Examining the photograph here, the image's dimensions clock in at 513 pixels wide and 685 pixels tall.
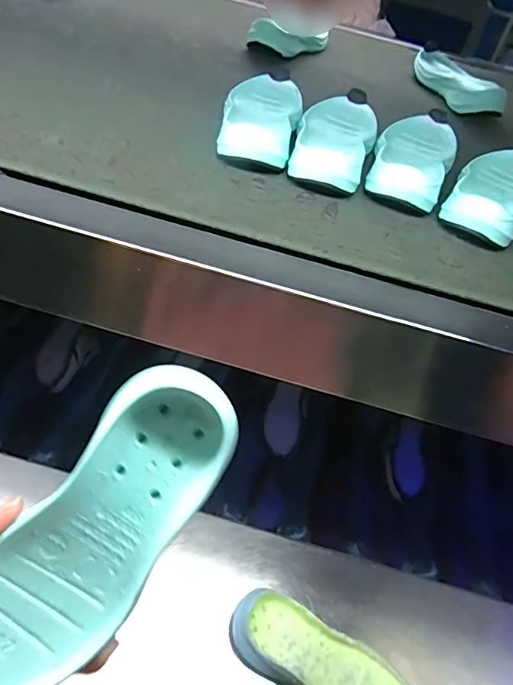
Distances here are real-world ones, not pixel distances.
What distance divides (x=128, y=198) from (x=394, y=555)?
2.151 ft

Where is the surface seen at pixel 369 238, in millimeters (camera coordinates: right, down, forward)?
(97, -88, 412)

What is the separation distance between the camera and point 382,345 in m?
0.799

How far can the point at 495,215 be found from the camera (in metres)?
0.420

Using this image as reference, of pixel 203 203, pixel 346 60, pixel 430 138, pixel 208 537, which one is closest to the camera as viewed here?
pixel 203 203

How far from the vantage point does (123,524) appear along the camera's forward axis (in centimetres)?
26.0

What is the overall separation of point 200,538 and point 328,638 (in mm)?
189

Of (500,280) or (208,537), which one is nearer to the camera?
(500,280)

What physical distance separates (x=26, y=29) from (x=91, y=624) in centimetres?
68.5

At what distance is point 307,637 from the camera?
551 millimetres

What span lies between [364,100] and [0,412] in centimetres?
72.1

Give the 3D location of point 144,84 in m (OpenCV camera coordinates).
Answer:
(-0.126, -0.289, 0.542)

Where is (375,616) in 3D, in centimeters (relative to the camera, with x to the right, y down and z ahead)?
(14.7, 34.0, 60.0)

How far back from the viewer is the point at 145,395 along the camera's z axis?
0.814 feet

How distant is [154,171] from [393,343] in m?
0.508

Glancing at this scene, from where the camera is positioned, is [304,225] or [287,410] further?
[287,410]

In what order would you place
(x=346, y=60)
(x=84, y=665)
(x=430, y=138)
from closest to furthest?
(x=84, y=665) < (x=430, y=138) < (x=346, y=60)

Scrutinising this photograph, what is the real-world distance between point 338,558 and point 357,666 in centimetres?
12.4

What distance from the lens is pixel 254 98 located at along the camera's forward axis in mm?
536

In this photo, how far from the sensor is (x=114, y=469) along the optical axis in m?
0.258

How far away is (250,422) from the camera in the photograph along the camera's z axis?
80.2 cm

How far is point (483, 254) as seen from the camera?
0.431 metres
